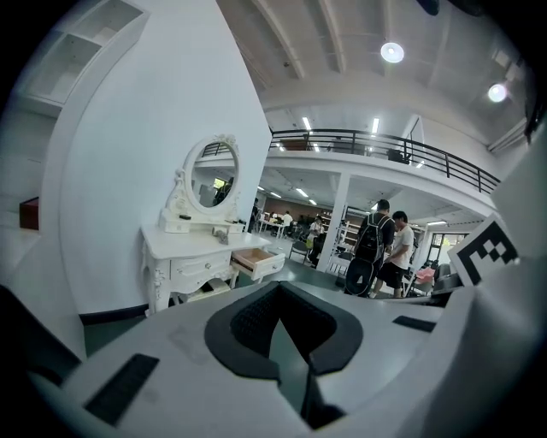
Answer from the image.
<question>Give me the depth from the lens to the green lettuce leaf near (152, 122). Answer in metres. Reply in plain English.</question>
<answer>I can't spot any green lettuce leaf.</answer>
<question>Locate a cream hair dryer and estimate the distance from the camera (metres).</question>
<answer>This photo doesn't show any cream hair dryer.</answer>
